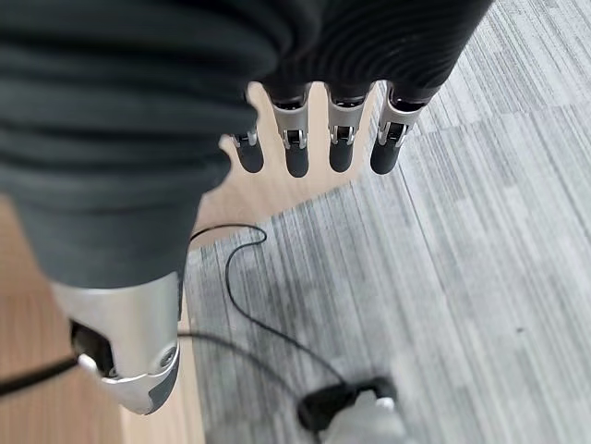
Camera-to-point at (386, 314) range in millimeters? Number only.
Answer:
583
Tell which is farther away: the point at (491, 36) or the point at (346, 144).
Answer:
point at (491, 36)
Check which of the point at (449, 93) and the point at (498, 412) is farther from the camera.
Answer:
point at (449, 93)
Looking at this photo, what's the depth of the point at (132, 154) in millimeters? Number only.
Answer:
45
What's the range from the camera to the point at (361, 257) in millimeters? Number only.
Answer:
616
